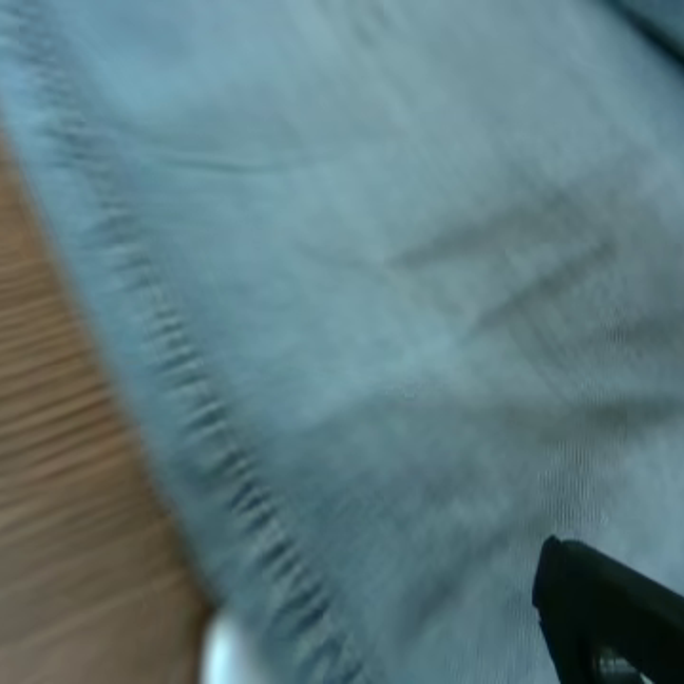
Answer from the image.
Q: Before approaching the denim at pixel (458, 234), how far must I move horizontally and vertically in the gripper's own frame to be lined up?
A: Shift 5.6 cm right and 2.6 cm up.
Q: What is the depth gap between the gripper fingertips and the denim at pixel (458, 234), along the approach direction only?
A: The denim at pixel (458, 234): 9.8 cm.
